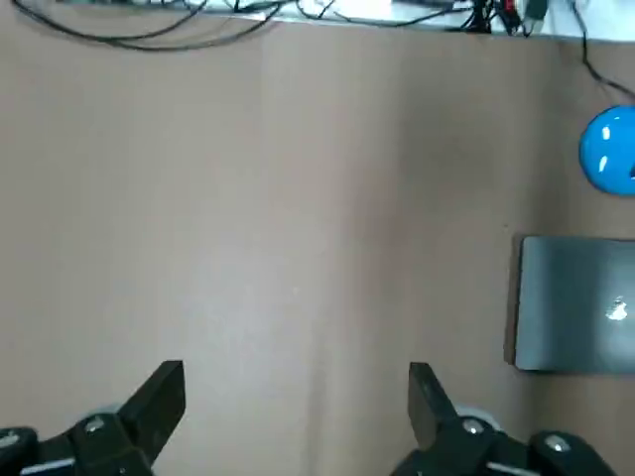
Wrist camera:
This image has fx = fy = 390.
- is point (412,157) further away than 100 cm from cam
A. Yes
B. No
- B
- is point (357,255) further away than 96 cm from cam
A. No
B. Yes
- A
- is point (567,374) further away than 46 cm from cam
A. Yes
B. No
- A
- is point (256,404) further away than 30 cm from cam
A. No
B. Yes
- B
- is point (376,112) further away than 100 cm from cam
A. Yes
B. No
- B
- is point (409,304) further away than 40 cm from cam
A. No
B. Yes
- B
